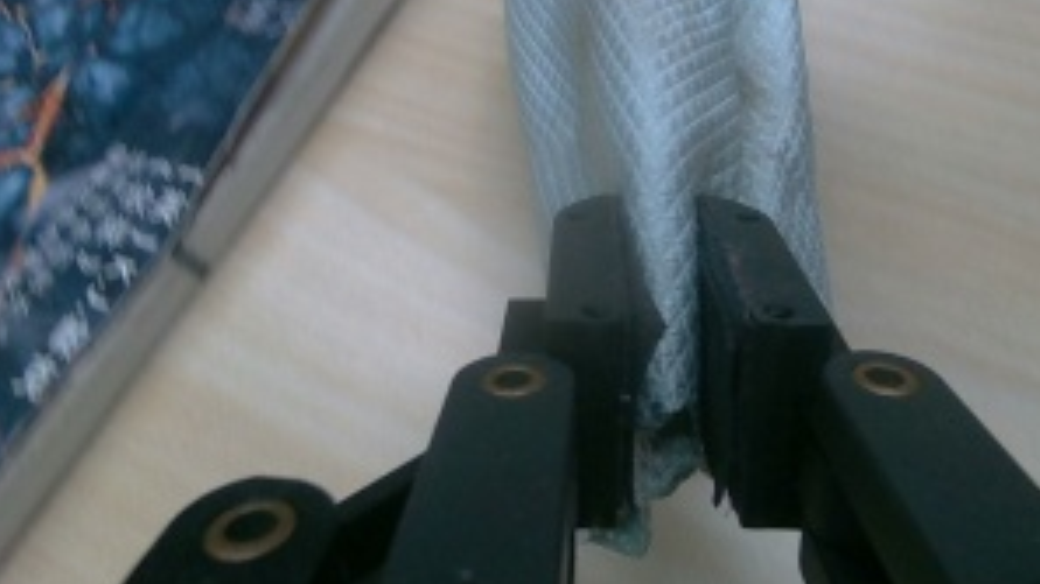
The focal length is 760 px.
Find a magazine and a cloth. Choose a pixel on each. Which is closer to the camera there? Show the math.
Magazine: at (57, 68), depth ≈ 19.6 cm
Cloth: at (670, 50), depth ≈ 10.6 cm
Depths: 10.6 < 19.6
Closer: cloth
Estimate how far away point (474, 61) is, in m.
0.202
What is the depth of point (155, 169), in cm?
17.4
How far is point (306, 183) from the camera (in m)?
0.185
